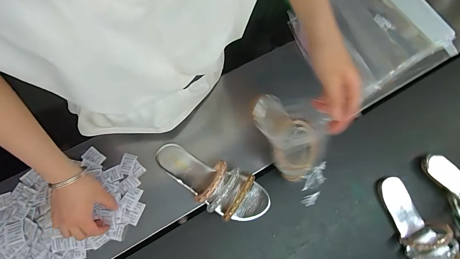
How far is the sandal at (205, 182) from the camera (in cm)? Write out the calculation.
Endpoints: (155, 154), (266, 212)
Real size ≈ 24.1 cm
Apparent size = √((266 - 155)² + (212 - 154)²) = 125 px
Focal length ≈ 260 px
Distance from the camera = focal length · real size / apparent size = 260 · 24.1 / 125 = 50.1 cm
